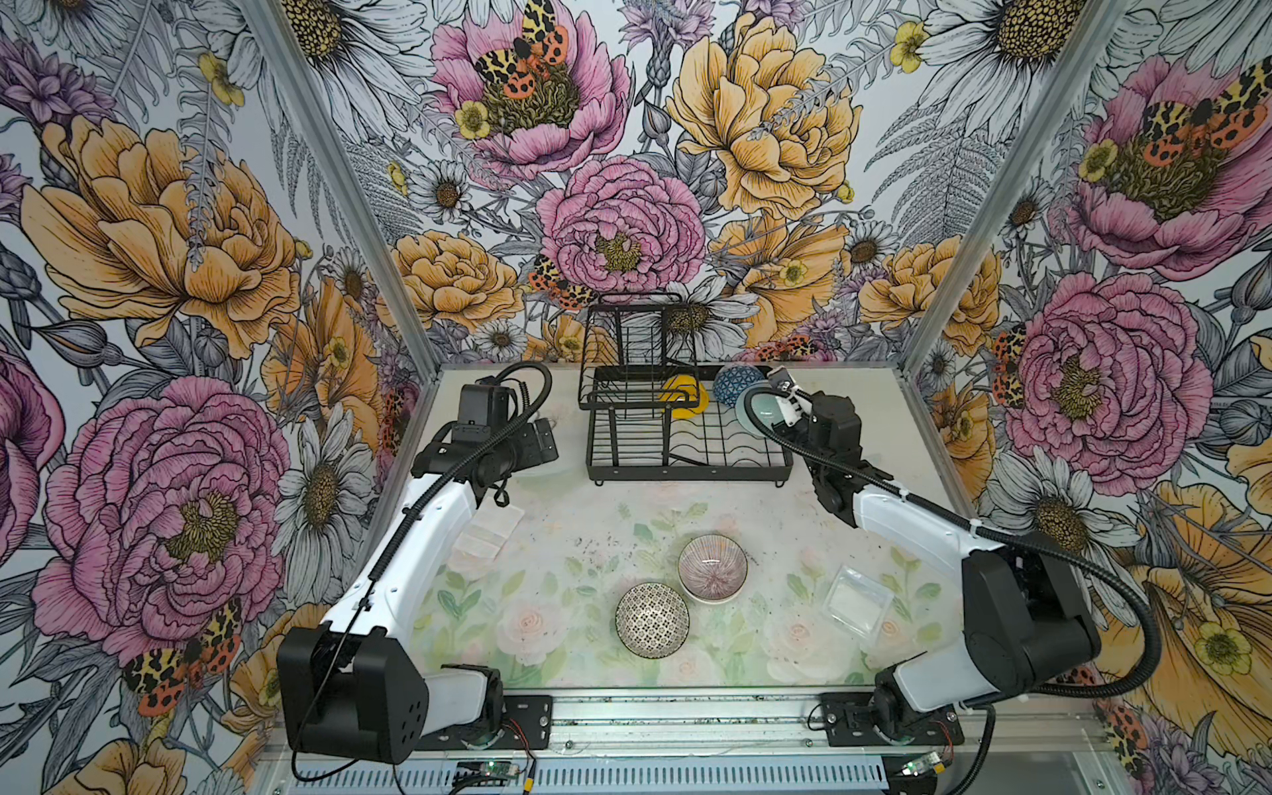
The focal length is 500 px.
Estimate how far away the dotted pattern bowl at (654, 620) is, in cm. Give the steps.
Opposite edges: (627, 648), (681, 593)
Physical size ≈ 12.2 cm
Size in pixels = √((681 - 627)² + (648 - 593)²) = 77 px
Depth = focal length × physical size / size in pixels = 500 × 12.2 / 77 = 79.2 cm
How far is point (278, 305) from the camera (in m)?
0.767
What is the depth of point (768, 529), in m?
0.969
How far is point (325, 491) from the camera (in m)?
0.878
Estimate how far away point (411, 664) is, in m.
0.434
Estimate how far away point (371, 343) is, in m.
1.025
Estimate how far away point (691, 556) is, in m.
0.873
